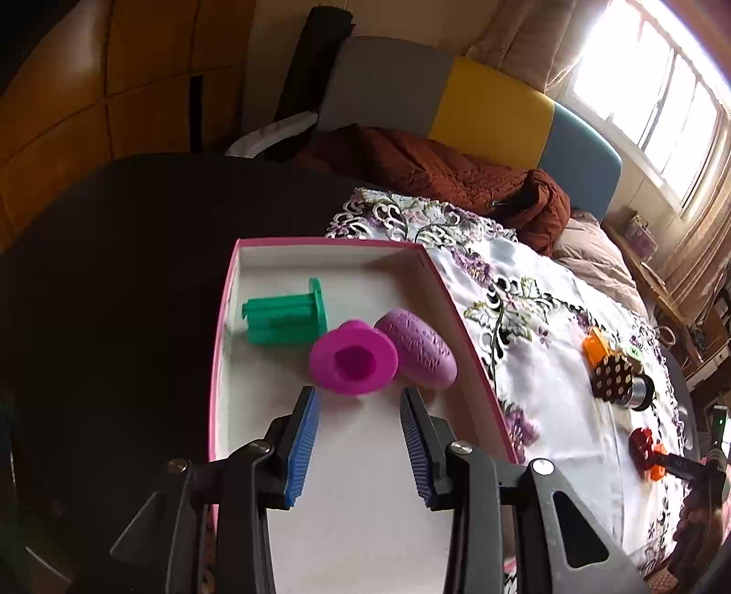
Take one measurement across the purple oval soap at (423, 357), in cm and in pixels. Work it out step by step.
True size ~ 7.3 cm
Endpoints: (389, 311), (445, 387)
Size in the image = sqrt((445 - 389)**2 + (387 - 311)**2) = 94 px
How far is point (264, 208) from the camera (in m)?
0.33
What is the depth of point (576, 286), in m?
0.39
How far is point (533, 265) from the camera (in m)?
0.38
